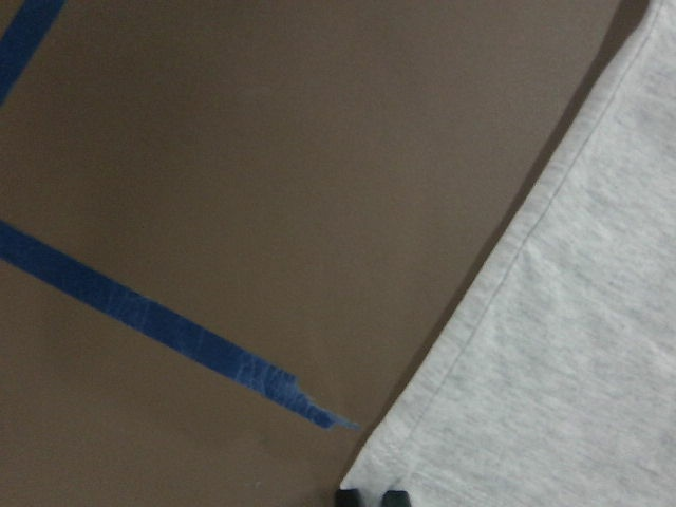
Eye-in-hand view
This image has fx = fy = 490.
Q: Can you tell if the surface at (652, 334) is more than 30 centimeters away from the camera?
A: no
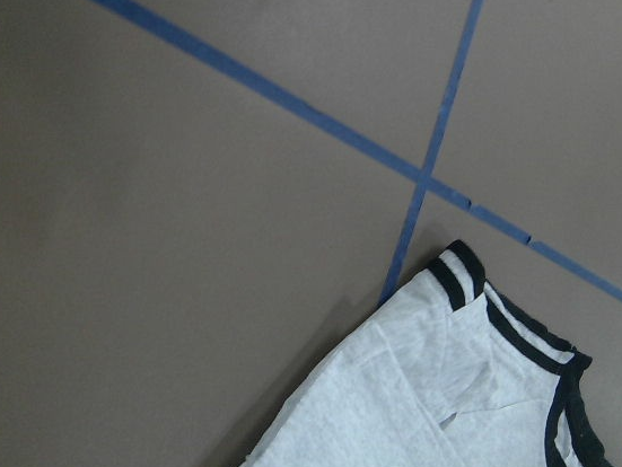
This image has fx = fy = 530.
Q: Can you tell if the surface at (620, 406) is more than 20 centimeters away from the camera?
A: yes
